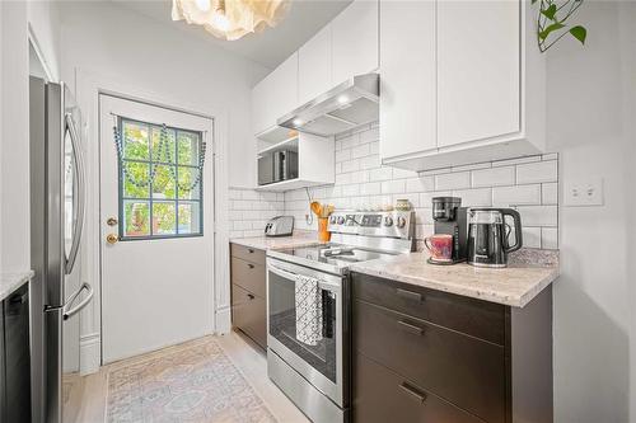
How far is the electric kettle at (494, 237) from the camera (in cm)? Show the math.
Edge pixels: (494, 207), (494, 267)
Actual size: about 25.6 cm
Size in the image = 267 - 207 = 60 px
Focal length: about 290 px
Distance from the camera = focal length * actual size / size in the image = 290 * 25.6 / 60 = 123.7 cm
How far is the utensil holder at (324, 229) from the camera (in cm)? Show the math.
Edge pixels: (322, 217), (324, 243)
Actual size: about 21.6 cm
Size in the image = sqrt((324 - 322)^2 + (243 - 217)^2) = 26 px
Distance from the camera = focal length * actual size / size in the image = 290 * 21.6 / 26 = 240.9 cm
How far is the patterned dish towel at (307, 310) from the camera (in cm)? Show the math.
Edge pixels: (308, 276), (310, 346)
Actual size: about 36.9 cm
Size in the image = sqrt((310 - 308)^2 + (346 - 276)^2) = 70 px
Distance from the camera = focal length * actual size / size in the image = 290 * 36.9 / 70 = 152.9 cm
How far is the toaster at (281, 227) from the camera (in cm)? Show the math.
Edge pixels: (265, 226), (294, 226)
Actual size: about 28.5 cm
Size in the image = 294 - 265 = 29 px
Distance from the camera = focal length * actual size / size in the image = 290 * 28.5 / 29 = 285.0 cm
